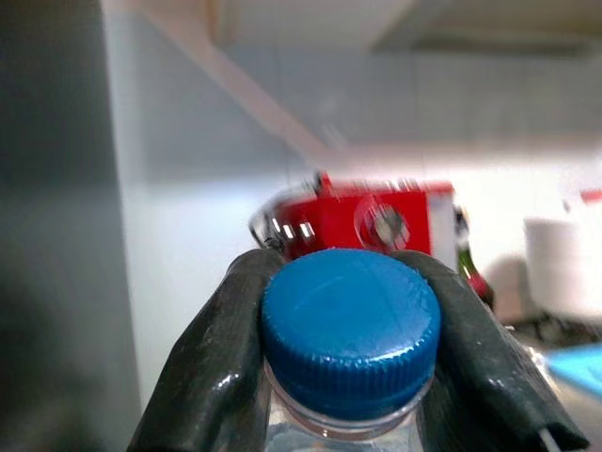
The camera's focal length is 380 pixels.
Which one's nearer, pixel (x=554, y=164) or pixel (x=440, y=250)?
pixel (x=440, y=250)
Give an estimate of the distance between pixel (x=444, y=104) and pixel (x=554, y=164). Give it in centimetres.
approx. 30.6 cm
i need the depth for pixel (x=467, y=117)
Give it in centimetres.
approx. 81.0 cm
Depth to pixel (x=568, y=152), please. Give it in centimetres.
approx. 87.9 cm
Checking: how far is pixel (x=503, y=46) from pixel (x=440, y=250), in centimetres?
approx. 54.5 cm
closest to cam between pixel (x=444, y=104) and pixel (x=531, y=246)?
pixel (x=531, y=246)
